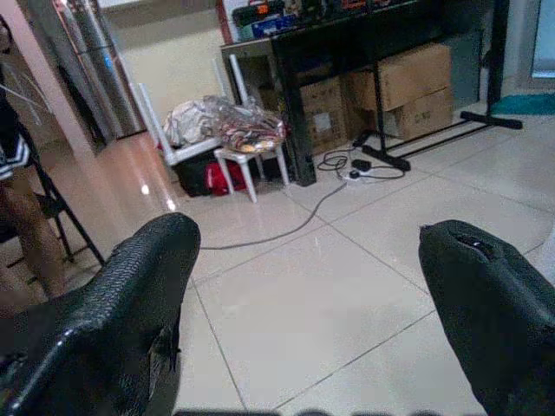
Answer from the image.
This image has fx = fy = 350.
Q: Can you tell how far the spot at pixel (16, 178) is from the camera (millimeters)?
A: 1041mm.
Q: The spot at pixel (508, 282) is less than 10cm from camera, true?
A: Yes.
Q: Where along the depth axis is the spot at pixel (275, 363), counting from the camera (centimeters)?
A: 91.3cm.
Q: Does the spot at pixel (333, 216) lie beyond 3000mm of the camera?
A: No.
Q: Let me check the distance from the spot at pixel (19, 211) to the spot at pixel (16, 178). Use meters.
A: 0.101m.
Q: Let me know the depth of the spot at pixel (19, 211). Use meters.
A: 1.065m.
